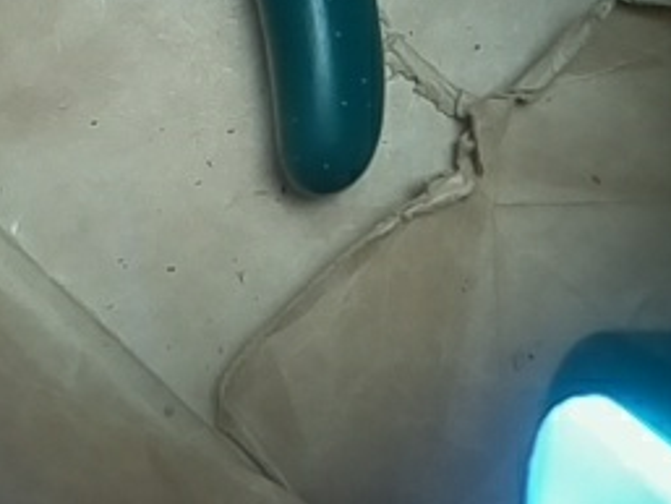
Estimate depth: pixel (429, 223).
Roughly 188 millimeters.
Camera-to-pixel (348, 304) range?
Maybe 185 millimeters.
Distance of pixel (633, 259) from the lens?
Its depth is about 197 millimeters.
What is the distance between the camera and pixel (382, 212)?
Pixel (382, 212) sits about 190 millimeters away.
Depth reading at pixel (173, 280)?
Roughly 184 millimeters from the viewpoint.
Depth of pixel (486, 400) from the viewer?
Estimated at 195 millimeters.
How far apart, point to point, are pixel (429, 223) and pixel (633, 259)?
About 45 millimeters.
